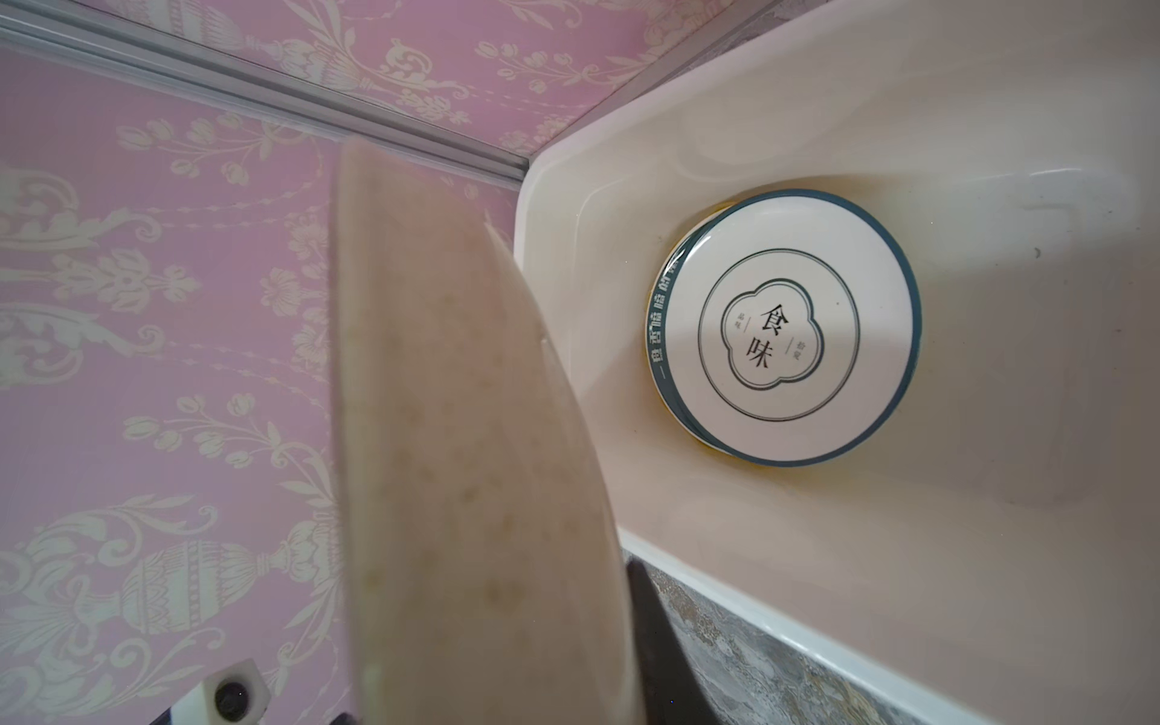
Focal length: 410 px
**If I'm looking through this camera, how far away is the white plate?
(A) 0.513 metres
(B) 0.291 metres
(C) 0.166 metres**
(B)

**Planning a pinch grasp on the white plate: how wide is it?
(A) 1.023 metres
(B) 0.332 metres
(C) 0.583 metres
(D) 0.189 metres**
(D)

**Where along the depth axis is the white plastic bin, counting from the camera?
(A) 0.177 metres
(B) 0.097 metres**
(A)

